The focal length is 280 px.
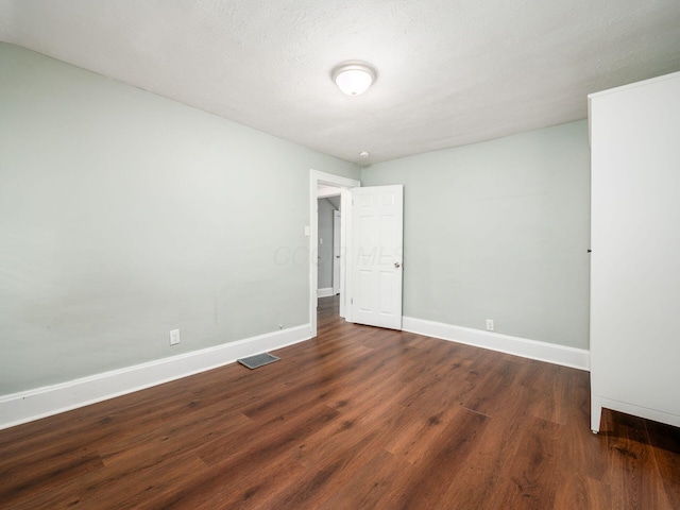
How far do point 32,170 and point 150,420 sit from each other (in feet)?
6.27

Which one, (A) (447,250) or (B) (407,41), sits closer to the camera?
(B) (407,41)

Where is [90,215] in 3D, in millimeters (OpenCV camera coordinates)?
(-1907, -305, 2111)

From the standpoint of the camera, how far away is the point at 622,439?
5.80 ft

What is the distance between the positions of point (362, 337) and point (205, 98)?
3.21 m

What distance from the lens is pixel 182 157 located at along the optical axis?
2576mm

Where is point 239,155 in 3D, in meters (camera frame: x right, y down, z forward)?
(-1.09, -1.08, 2.99)

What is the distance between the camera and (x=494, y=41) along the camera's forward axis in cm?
173

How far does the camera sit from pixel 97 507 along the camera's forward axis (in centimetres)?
128

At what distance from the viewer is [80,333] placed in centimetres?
208

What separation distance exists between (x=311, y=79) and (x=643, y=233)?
2433mm

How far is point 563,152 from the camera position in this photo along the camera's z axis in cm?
290

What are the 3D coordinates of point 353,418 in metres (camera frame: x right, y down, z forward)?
(0.10, 1.17, 1.98)

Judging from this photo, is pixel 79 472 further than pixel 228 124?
No

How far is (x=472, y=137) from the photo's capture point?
3287 millimetres

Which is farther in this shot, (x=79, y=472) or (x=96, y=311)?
(x=96, y=311)

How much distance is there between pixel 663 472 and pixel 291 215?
3541mm

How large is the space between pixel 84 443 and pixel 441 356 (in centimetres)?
306

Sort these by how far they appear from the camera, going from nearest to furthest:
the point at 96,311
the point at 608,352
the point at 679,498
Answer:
the point at 679,498 → the point at 608,352 → the point at 96,311

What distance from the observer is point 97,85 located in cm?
213

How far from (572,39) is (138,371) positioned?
155 inches

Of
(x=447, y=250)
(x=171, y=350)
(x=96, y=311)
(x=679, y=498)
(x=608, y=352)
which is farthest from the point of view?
(x=447, y=250)

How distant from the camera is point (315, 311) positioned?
3795 millimetres
